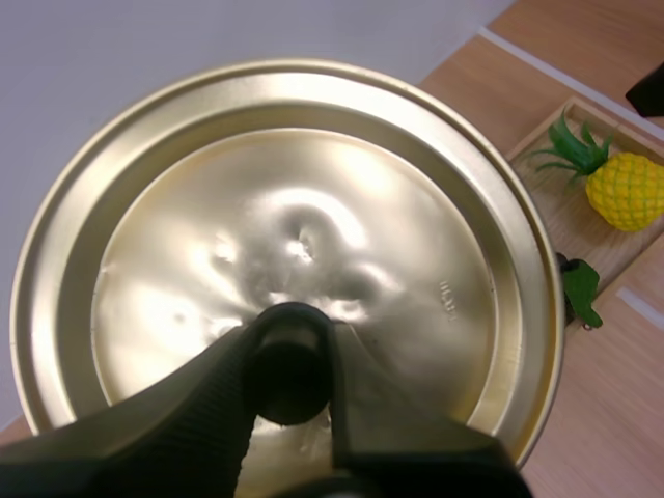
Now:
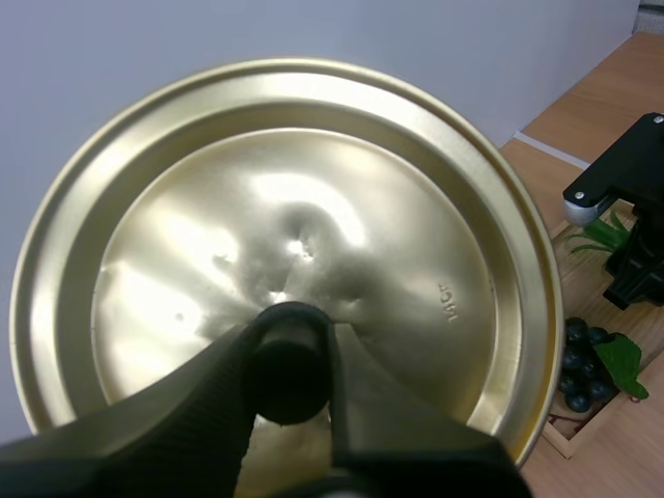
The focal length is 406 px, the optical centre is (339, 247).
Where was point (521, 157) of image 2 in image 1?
[485, 58]
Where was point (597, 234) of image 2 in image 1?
[564, 149]
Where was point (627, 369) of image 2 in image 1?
[585, 297]
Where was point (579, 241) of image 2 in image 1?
[544, 157]
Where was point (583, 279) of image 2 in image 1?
[544, 200]
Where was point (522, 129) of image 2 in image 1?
[487, 24]
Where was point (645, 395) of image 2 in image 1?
[599, 323]
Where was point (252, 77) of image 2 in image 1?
moved
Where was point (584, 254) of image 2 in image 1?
[547, 172]
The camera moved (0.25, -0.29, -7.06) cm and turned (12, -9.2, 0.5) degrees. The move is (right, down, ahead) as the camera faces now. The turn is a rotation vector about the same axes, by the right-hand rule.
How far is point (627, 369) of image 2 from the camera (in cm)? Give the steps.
Match in image 1: (585, 297)
Lens distortion: small
With the camera's turn undone = (585, 297) rotated by (-12, 9.2, -0.5) degrees = (703, 397)
Parallax in x = 703 - 627 = 76 px
Pixels from centre = 703 - 339 = 364 px
Depth = (focal length · move right - pixels from centre · move ahead) / parallax = (406 · 0.25 - 364 · (-7.06)) / 76 = (101.5 - (-2569.84)) / 76 = 2671.34 / 76 = 35.1 cm
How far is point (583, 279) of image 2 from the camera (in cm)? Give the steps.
Match in image 1: (544, 200)
Lens distortion: small
With the camera's turn undone = (544, 200) rotated by (-12, 9.2, -0.5) degrees = (633, 283)
Parallax in x = 633 - 583 = 50 px
Pixels from centre = 633 - 339 = 294 px
Depth = (focal length · move right - pixels from centre · move ahead) / parallax = (406 · 0.25 - 294 · (-7.06)) / 50 = (101.5 - (-2075.64)) / 50 = 2177.14 / 50 = 43.5 cm
